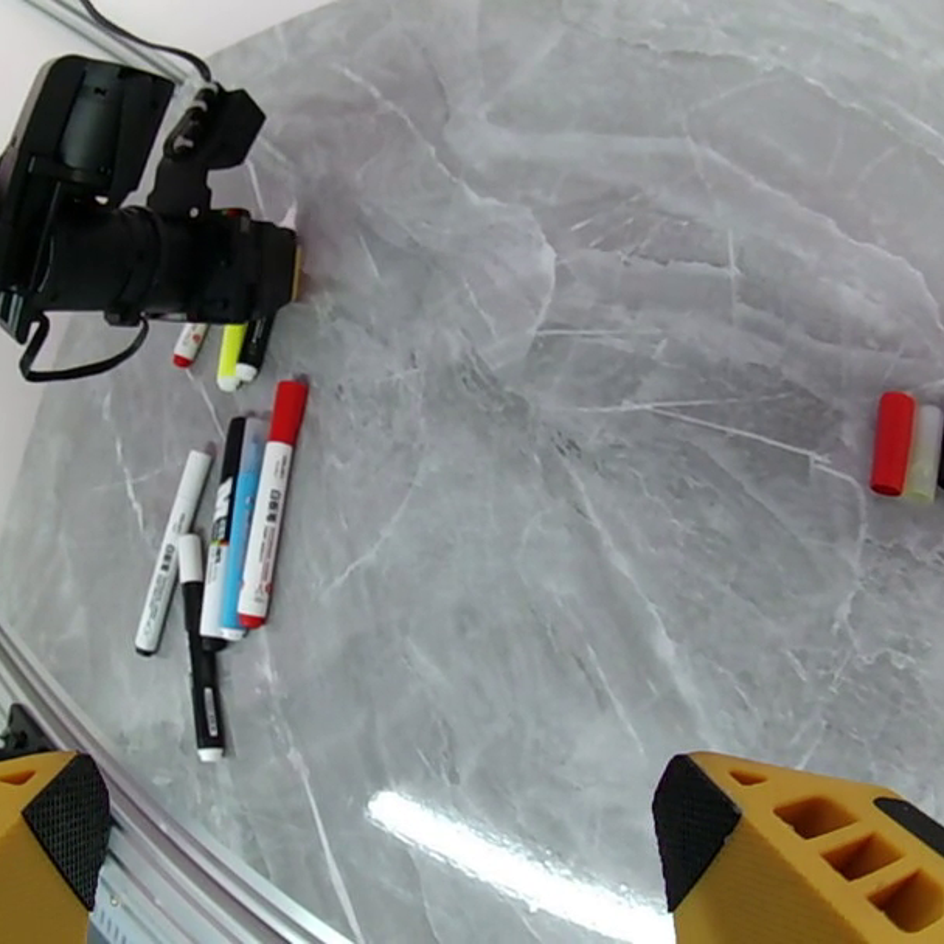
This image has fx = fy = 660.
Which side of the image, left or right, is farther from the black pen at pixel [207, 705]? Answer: Right.
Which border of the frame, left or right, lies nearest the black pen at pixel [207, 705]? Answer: Left.
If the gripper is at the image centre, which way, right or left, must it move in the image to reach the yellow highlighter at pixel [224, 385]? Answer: Left.
